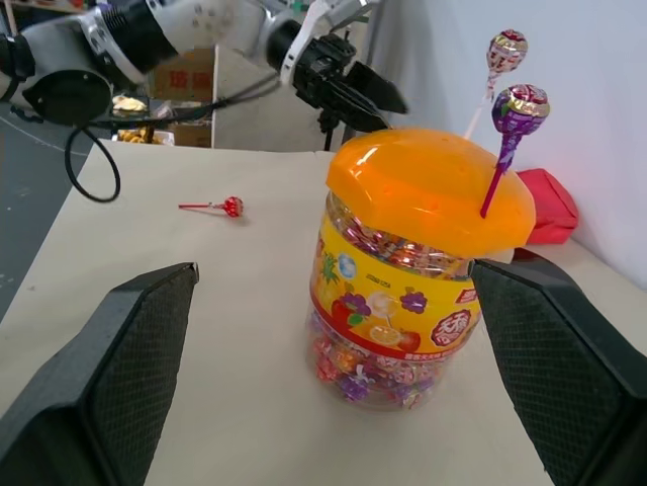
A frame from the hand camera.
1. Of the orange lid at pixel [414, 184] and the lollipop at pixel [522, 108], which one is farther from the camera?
For the lollipop at pixel [522, 108] versus the orange lid at pixel [414, 184], the deeper object is the orange lid.
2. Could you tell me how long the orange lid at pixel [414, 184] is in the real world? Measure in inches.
The maximum extent of the orange lid at pixel [414, 184] is roughly 5.4 in.
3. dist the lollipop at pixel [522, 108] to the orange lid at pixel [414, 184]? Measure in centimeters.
The real-world distance between the lollipop at pixel [522, 108] and the orange lid at pixel [414, 184] is approximately 7.0 cm.
